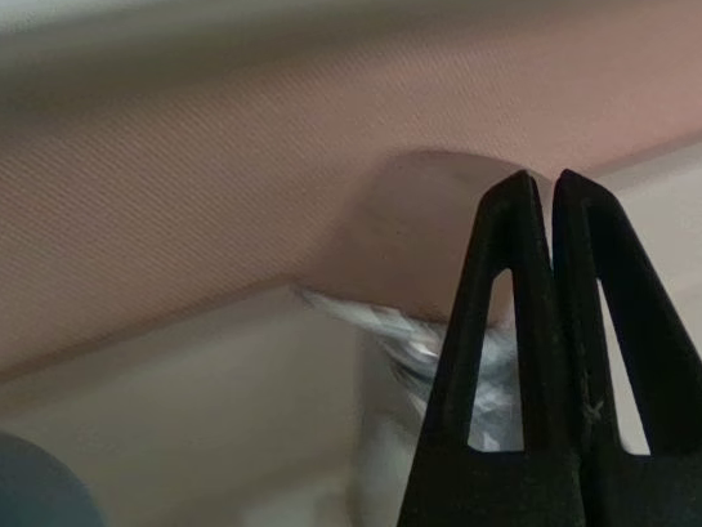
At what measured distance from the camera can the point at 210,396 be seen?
28.2 cm

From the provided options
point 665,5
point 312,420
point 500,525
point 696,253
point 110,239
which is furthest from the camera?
point 696,253

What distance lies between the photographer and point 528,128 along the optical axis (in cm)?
26.6

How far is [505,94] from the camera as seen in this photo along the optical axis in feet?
0.824

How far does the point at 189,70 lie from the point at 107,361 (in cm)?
9.7

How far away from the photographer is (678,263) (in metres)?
0.356

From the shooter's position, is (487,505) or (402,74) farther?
(402,74)

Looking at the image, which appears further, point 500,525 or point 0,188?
point 0,188

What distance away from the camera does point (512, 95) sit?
25.3 cm

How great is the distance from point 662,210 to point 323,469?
6.60 inches

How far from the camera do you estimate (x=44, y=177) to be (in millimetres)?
206

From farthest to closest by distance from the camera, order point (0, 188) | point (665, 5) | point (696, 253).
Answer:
point (696, 253) → point (665, 5) → point (0, 188)

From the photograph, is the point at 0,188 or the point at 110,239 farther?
the point at 110,239

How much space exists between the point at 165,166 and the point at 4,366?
0.075m

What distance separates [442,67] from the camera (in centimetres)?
23.4

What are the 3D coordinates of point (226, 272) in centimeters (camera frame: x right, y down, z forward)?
(-3.6, 0.3, 25.4)

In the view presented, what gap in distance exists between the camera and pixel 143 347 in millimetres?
259

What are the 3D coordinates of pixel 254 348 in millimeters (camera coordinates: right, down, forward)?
(-30, 27, 276)

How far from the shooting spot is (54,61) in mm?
187

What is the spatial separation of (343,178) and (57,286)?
0.082 meters

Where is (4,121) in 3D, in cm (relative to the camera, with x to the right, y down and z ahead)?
(-7.4, -3.1, 19.3)

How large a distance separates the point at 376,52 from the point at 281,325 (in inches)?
3.85
